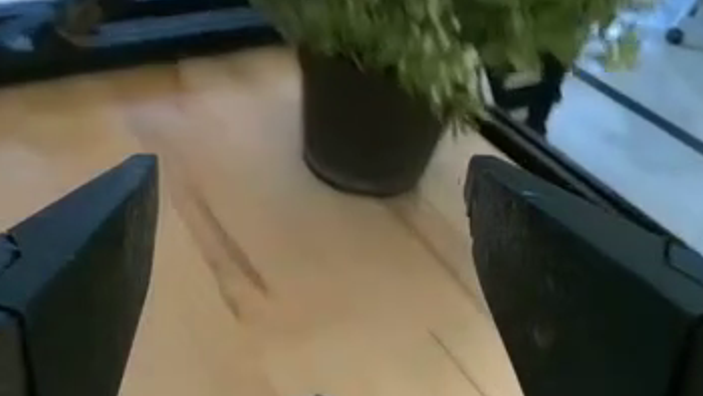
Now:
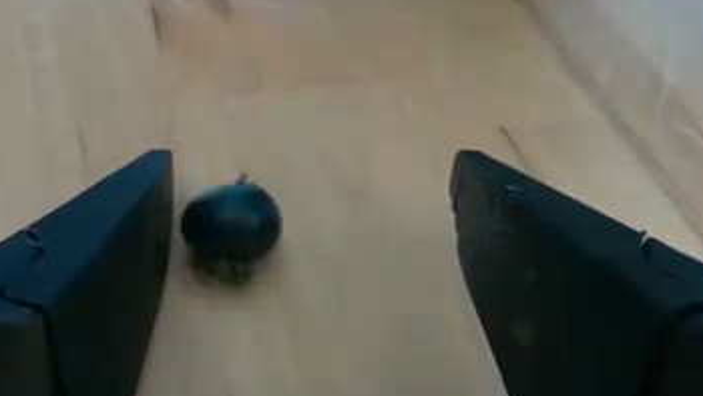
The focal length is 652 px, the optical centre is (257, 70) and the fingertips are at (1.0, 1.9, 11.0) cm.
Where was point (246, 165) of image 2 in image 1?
[313, 391]
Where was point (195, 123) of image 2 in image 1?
[277, 371]
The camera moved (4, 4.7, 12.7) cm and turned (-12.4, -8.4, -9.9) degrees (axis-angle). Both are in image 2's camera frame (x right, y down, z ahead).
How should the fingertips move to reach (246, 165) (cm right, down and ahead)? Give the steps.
Match in image 1: (313, 391)
Lens distortion: small
Corrected for the turn = (313, 391) rotated by (12.4, 8.4, 9.9) degrees = (361, 247)
Shift in x = 361 - 246 = 115 px
Pixels from centre = 361 - 257 = 104 px
Depth = (focal length * move right - pixels from centre * move ahead) / shift = (652 * 4 - 104 * 12.7) / 115 = (2608 - 1320.8) / 115 = 1287.2 / 115 = 11.2 cm
Right of the camera = (x - centre x) * depth / focal length = (246 - 257) * 11.2 / 652 = -0.2 cm
Down from the camera = (y - centre y) * depth / focal length = (165 - 70) * 11.2 / 652 = 1.6 cm
Offset = (right, down, depth) - fingertips = (-0.2, 1.6, 11.2) - (1.0, 1.9, 11.0) = (-1.2, -0.3, 0.2) cm
If I closed now, would that point be between the fingertips? yes
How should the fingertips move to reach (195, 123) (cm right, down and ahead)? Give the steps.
Match in image 1: (277, 371)
Lens distortion: small
Corrected for the turn = (277, 371) rotated by (12.4, 8.4, 9.9) degrees = (331, 223)
Shift in x = 331 - 195 = 136 px
Pixels from centre = 331 - 257 = 74 px
Depth = (focal length * move right - pixels from centre * move ahead) / shift = (652 * 4 - 74 * 12.7) / 136 = (2608 - 939.8) / 136 = 1668.2 / 136 = 12.3 cm
Right of the camera = (x - centre x) * depth / focal length = (195 - 257) * 12.3 / 652 = -1.2 cm
Down from the camera = (y - centre y) * depth / focal length = (123 - 70) * 12.3 / 652 = 1.0 cm
Offset = (right, down, depth) - fingertips = (-1.2, 1.0, 12.3) - (1.0, 1.9, 11.0) = (-2.2, -0.9, 1.3) cm
If I closed now, would that point be between the fingertips? no
